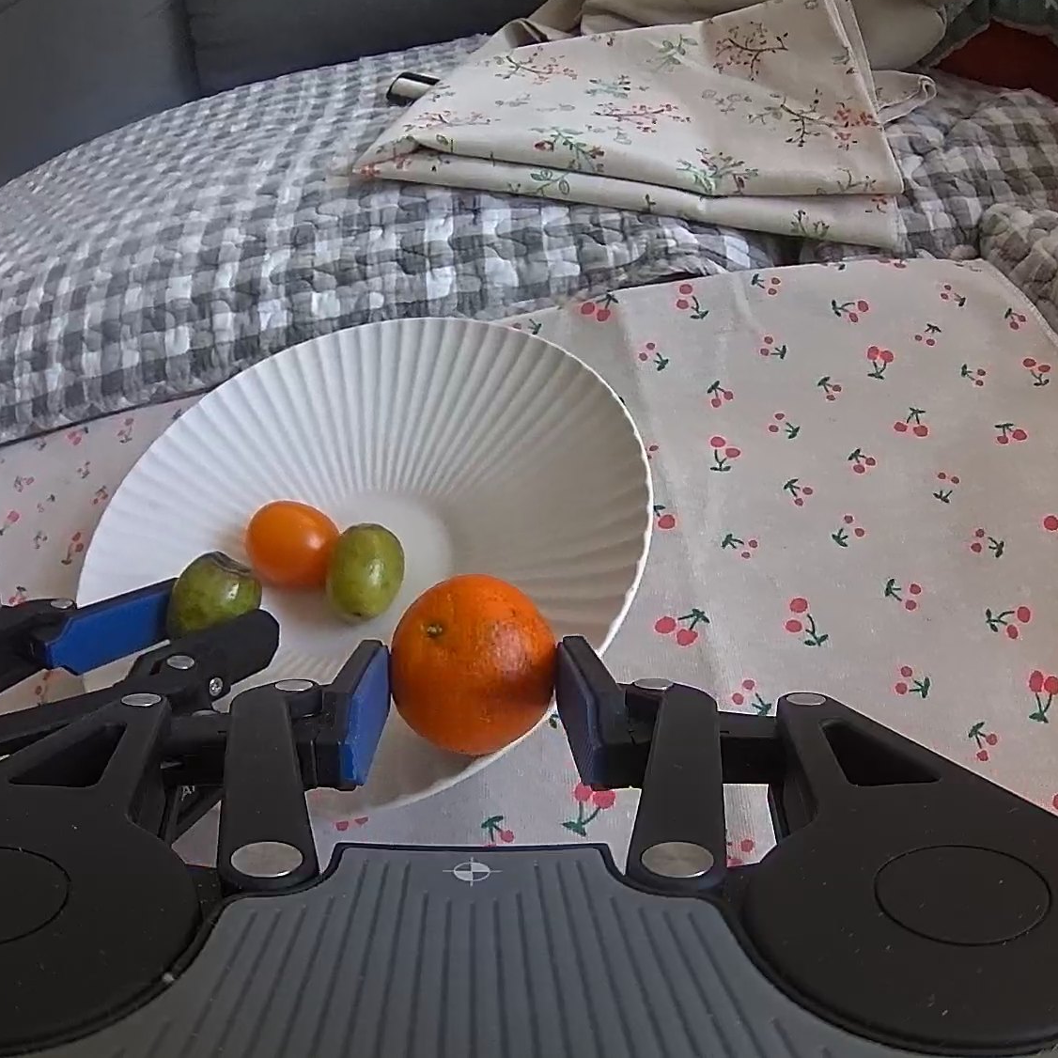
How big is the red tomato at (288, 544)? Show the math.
Physical size ~ 3.3 cm
Opposite edges: (277, 585), (301, 502)
Apparent size = sqrt((301 - 277)**2 + (585 - 502)**2) = 86 px
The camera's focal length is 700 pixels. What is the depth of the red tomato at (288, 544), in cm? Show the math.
Depth = focal length * physical size / apparent size = 700 * 3.3 / 86 = 26.9 cm
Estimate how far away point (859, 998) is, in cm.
3.6
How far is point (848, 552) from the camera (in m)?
0.226
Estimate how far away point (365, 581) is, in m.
0.240
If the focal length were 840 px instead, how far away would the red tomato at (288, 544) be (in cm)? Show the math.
Depth = focal length * physical size / apparent size = 840 * 3.3 / 86 = 32.2 cm
